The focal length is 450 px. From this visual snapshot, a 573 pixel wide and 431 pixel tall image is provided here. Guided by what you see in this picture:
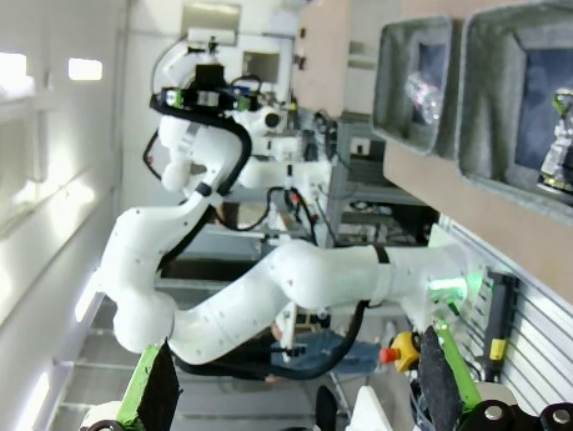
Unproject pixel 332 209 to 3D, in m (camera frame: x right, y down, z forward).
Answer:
(0.201, -0.027, 1.989)

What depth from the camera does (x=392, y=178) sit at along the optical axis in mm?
996

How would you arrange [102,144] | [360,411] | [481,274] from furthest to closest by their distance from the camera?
[102,144], [360,411], [481,274]

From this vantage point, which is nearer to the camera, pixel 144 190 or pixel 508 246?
pixel 508 246

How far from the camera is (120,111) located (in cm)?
528.4

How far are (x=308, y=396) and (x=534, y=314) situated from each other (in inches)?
140.28

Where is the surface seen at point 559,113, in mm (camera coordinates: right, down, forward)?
(295, -111, 424)

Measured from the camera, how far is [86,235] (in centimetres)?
427.3

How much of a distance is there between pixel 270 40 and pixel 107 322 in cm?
372.5

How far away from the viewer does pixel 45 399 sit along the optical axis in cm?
296.5

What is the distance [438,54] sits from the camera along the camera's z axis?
2.538 feet

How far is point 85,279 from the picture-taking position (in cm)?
422.8

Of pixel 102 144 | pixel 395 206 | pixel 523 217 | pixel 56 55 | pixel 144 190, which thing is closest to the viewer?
pixel 523 217

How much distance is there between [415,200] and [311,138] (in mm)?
614

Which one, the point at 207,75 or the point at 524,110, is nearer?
the point at 524,110

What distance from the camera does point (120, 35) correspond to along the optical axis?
16.352 feet

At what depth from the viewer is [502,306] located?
74.4 centimetres

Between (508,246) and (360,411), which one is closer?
(508,246)

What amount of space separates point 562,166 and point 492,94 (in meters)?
0.186

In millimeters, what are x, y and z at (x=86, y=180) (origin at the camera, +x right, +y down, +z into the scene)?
(-1969, -354, 4224)

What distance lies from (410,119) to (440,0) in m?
0.249

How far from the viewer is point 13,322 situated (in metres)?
2.612

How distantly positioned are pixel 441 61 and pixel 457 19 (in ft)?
0.553
